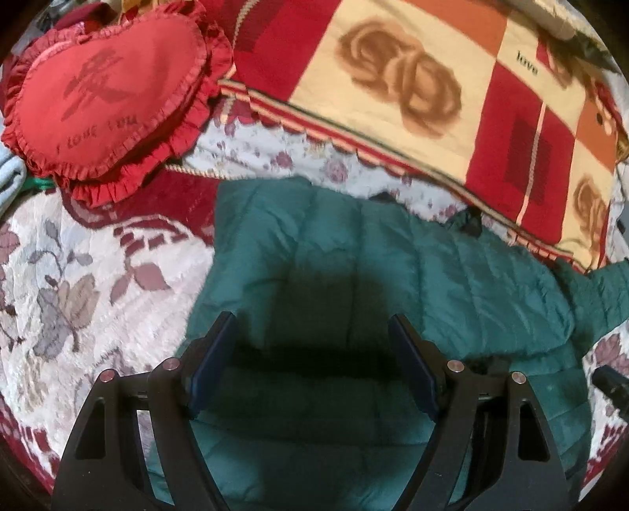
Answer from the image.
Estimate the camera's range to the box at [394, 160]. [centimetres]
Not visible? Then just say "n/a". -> n/a
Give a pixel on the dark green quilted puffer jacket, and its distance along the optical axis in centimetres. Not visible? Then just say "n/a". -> [354, 255], 17.1 cm
